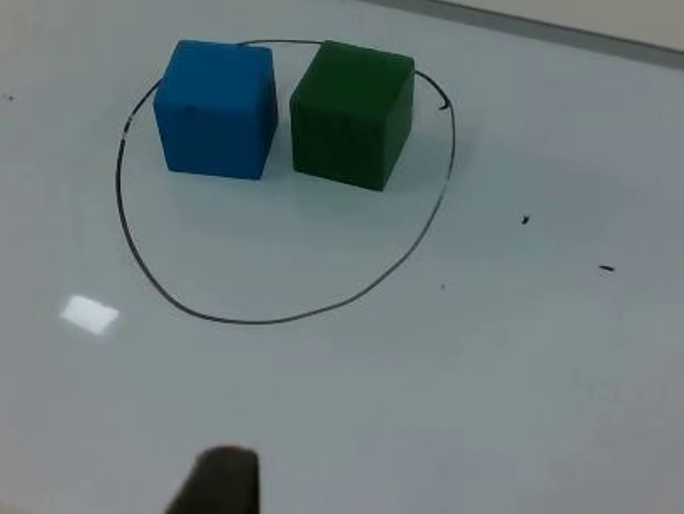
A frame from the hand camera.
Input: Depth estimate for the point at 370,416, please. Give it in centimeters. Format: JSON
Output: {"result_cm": 43}
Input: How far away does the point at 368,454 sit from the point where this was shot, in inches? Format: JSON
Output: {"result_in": 17}
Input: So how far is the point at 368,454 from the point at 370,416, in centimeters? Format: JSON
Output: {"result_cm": 2}
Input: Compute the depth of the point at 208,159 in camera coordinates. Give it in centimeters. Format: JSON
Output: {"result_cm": 51}
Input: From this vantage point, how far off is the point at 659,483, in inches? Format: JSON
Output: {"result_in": 16}
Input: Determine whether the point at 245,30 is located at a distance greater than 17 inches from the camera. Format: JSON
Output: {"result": true}
